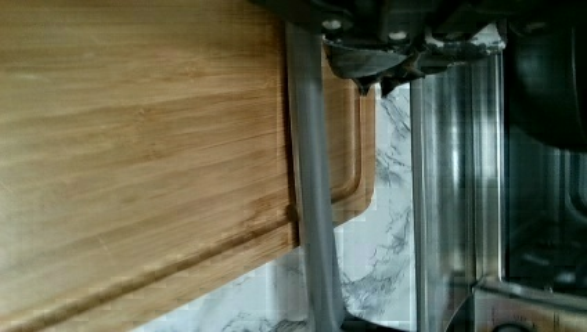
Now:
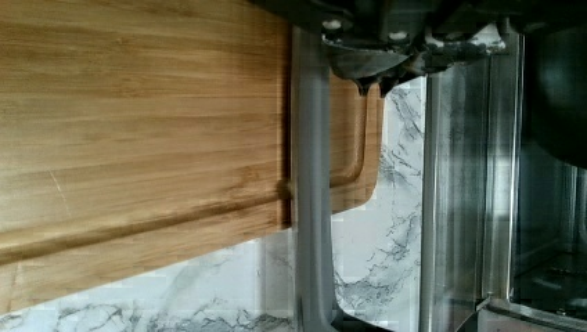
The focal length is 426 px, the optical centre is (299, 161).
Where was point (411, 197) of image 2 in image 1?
[407, 192]
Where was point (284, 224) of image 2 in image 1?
[294, 244]
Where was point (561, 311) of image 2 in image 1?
[549, 288]
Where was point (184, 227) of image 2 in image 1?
[211, 261]
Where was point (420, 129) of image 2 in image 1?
[409, 127]
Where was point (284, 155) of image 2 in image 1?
[290, 182]
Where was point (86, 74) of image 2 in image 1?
[118, 146]
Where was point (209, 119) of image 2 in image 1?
[224, 164]
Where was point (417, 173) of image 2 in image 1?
[410, 170]
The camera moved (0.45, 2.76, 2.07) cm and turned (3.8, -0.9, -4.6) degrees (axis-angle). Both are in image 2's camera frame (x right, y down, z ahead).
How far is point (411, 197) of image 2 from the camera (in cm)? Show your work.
Match in image 1: (407, 192)
Lens distortion: small
Without the rotation = (407, 192) rotated by (-3.8, 0.9, 4.6) degrees = (411, 230)
Shift in y = 230 − 197 = 33 px
Pixels from centre = 230 − 161 = 69 px
Depth = (focal length × move down − pixels from centre × move ahead) ÷ shift = (426 × 2.76 − 69 × 2.07) ÷ 33 = (1175.76 − 142.83) ÷ 33 = 1032.93 ÷ 33 = 31.3 cm
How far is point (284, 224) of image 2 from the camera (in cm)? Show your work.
Match in image 1: (294, 244)
Lens distortion: small
Without the rotation = (294, 244) rotated by (-3.8, 0.9, 4.6) degrees = (293, 273)
Shift in y = 273 − 224 = 49 px
Pixels from centre = 273 − 161 = 112 px
Depth = (focal length × move down − pixels from centre × move ahead) ÷ shift = (426 × 2.76 − 112 × 2.07) ÷ 49 = (1175.76 − 231.84) ÷ 49 = 943.92 ÷ 49 = 19.3 cm
